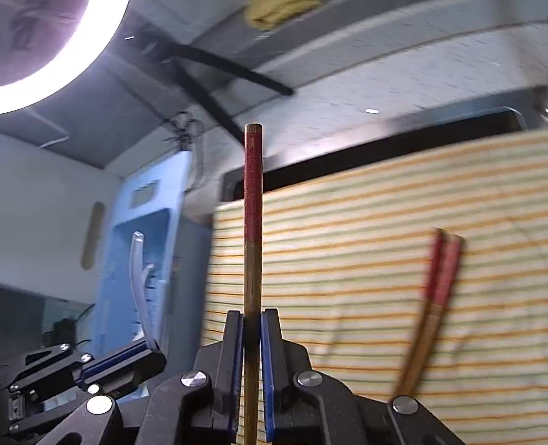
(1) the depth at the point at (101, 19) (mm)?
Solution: 201 millimeters
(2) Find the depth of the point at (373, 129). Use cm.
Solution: 28.5 centimeters
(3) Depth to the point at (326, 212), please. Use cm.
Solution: 24.7 centimeters
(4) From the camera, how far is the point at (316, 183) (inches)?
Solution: 10.2 inches
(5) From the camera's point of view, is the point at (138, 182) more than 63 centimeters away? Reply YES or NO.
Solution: NO
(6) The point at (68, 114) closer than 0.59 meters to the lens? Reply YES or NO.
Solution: YES
